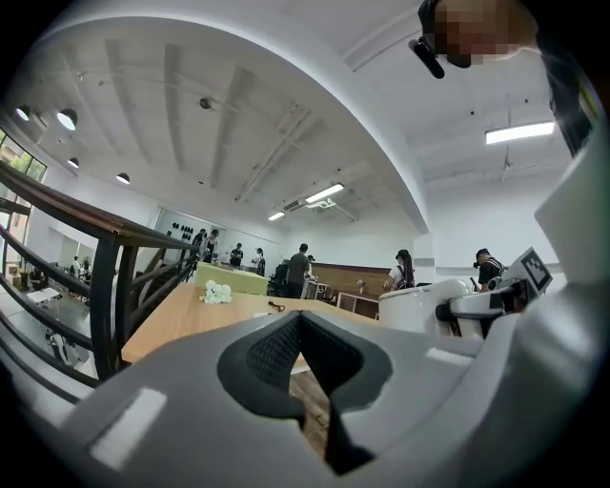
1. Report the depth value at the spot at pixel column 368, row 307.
Roughly 3.445m.
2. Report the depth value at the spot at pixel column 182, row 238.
Roughly 5.503m.
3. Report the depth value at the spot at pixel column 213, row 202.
Roughly 5.589m.
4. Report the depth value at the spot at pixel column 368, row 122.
Roughly 1.026m.
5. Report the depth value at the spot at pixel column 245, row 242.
Roughly 6.106m.
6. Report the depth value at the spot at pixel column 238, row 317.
Roughly 0.572m.
